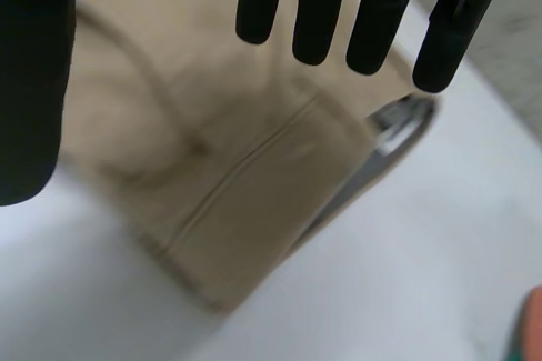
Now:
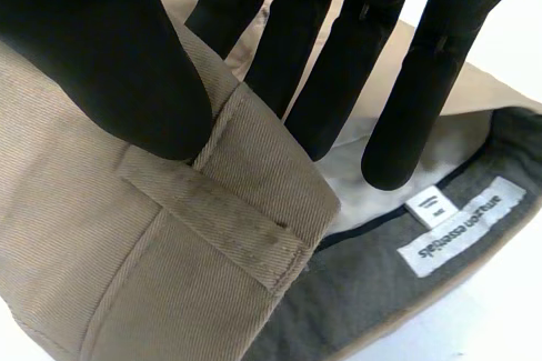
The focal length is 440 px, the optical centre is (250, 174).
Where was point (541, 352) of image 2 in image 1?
out of view
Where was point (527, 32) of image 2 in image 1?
[450, 114]
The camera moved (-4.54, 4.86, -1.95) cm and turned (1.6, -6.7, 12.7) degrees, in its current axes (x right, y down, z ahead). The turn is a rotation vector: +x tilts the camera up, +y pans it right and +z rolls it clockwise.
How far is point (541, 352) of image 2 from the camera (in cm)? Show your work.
Match in image 1: out of view, so can't triangulate
Depth by eye: about 20.3 cm
